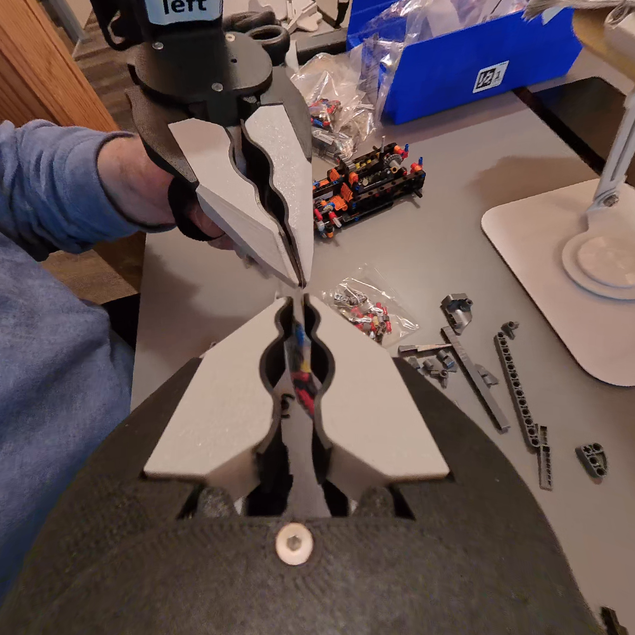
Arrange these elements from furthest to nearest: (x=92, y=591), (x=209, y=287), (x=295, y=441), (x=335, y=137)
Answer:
(x=335, y=137), (x=209, y=287), (x=295, y=441), (x=92, y=591)

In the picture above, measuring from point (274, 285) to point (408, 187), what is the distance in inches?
8.48

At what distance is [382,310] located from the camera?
1.104 ft

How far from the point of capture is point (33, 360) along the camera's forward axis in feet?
0.798

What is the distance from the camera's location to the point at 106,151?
10.98 inches

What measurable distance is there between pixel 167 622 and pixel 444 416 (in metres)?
0.066

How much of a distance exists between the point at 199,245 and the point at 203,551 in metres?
0.428

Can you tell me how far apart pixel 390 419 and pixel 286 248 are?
0.094 metres

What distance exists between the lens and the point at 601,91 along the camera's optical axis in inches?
18.80

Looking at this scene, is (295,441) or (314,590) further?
(295,441)

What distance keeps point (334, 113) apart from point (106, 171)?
34.9cm

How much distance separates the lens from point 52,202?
308 mm

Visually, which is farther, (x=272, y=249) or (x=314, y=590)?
(x=272, y=249)

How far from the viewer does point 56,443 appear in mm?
235

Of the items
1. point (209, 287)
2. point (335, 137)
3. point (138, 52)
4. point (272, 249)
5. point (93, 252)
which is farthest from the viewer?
point (93, 252)

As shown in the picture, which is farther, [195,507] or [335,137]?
[335,137]

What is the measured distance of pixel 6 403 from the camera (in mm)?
214

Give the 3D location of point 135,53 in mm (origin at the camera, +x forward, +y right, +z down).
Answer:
(162, -95, -138)

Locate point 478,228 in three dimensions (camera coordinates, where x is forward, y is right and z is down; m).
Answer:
(0.384, 0.188, -0.104)

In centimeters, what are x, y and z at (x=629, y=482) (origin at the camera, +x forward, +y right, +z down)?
(24.7, 23.4, 12.5)

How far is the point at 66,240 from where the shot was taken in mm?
352

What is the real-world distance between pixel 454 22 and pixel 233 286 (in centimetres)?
43.1

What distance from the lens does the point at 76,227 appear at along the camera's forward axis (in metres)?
0.330
